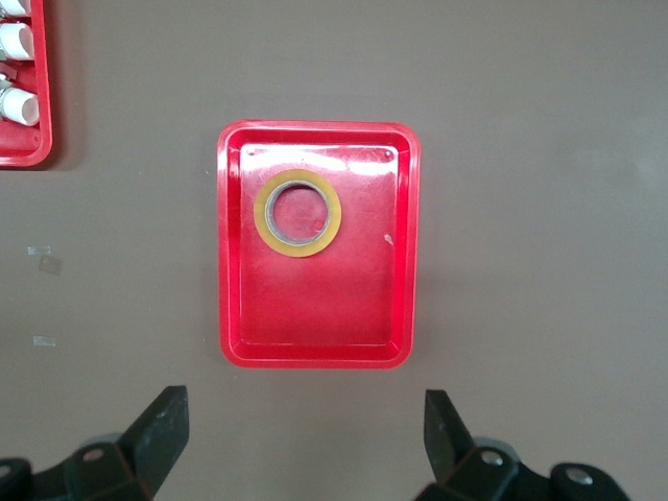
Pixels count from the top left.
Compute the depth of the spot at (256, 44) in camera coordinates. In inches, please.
21.2
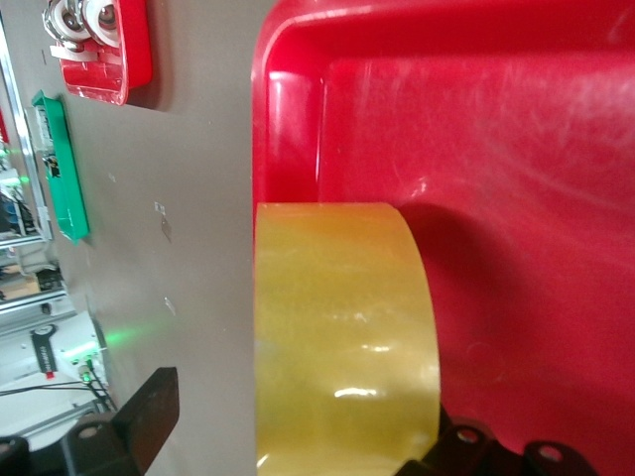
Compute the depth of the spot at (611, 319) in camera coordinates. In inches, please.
4.7
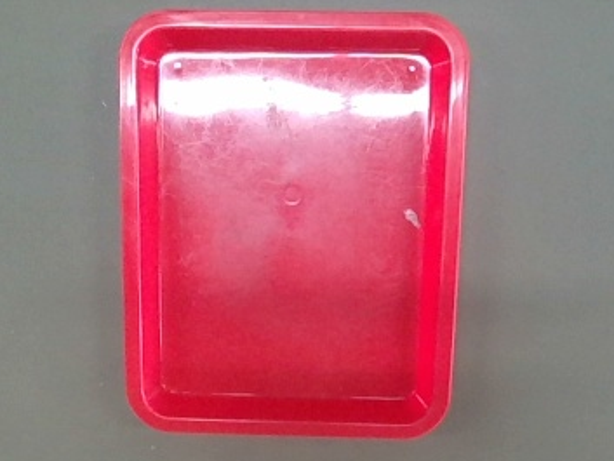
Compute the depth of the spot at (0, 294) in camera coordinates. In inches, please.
22.4
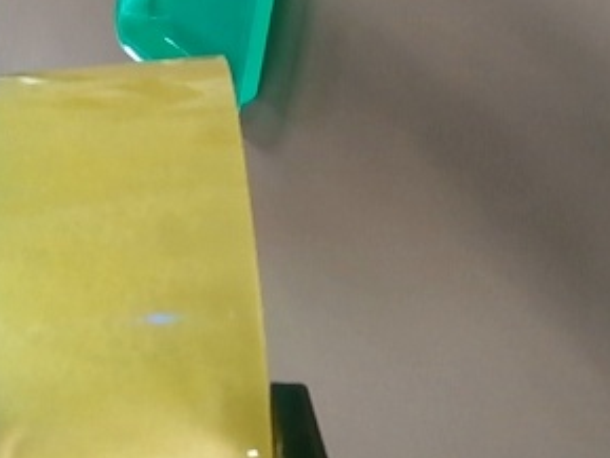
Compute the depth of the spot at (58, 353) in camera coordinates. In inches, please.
4.9
